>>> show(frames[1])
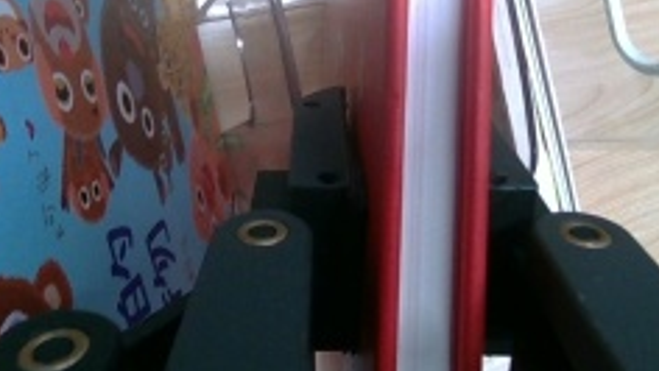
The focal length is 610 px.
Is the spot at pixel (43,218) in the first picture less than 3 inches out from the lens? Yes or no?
No
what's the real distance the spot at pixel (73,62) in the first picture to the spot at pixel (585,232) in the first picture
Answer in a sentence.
The distance of the spot at pixel (73,62) in the first picture from the spot at pixel (585,232) in the first picture is about 4.5 inches.
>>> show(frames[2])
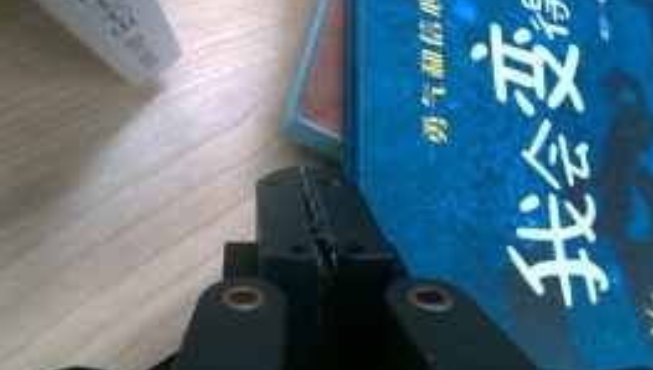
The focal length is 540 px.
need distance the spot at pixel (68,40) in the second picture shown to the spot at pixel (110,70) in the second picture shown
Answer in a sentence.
From the spot at pixel (68,40) in the second picture shown to the spot at pixel (110,70) in the second picture shown it is 0.5 inches.
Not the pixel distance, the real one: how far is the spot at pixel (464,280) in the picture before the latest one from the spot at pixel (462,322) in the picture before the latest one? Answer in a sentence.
The straight-line distance between the spot at pixel (464,280) in the picture before the latest one and the spot at pixel (462,322) in the picture before the latest one is 0.2 inches.
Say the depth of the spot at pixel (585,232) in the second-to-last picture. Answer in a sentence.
The spot at pixel (585,232) in the second-to-last picture has a depth from the camera of 3.0 inches.
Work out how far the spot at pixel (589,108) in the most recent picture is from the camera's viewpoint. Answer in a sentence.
The picture puts the spot at pixel (589,108) in the most recent picture at a depth of 6.8 inches.
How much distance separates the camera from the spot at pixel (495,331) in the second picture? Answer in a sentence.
The depth of the spot at pixel (495,331) in the second picture is 2.8 inches.
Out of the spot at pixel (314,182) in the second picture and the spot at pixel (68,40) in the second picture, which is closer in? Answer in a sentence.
Comparing the spot at pixel (314,182) in the second picture and the spot at pixel (68,40) in the second picture, the smaller distance from the camera belongs to the spot at pixel (314,182) in the second picture.
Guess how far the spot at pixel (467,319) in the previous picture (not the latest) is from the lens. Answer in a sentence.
The scene depth at the spot at pixel (467,319) in the previous picture (not the latest) is 2.8 inches.
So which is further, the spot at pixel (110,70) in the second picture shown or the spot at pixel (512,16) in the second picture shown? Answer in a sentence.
In terms of distance to the camera, between the spot at pixel (110,70) in the second picture shown and the spot at pixel (512,16) in the second picture shown the larger belongs to the spot at pixel (512,16) in the second picture shown.
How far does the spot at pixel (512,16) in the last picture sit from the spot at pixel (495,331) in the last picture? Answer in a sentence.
The distance of the spot at pixel (495,331) in the last picture from the spot at pixel (512,16) in the last picture is about 4.9 inches.
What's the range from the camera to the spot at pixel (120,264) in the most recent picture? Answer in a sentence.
The spot at pixel (120,264) in the most recent picture lies at roughly 4.8 inches from the camera.
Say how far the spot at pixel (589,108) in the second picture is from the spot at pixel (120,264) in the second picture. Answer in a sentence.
distance from the spot at pixel (589,108) in the second picture to the spot at pixel (120,264) in the second picture is roughly 5.6 inches
